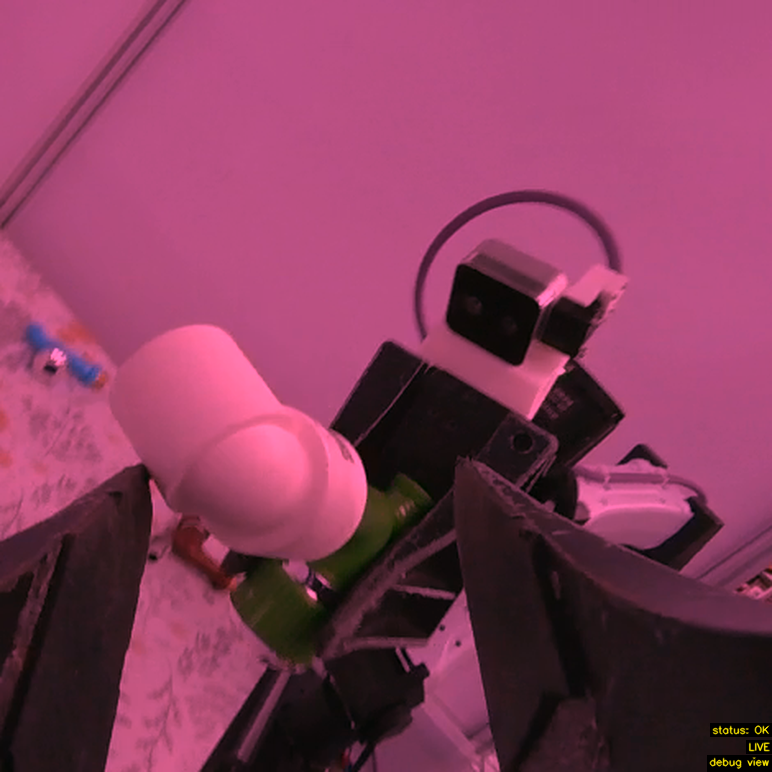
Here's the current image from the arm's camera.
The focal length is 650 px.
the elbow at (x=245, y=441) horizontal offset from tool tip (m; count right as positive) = -0.012
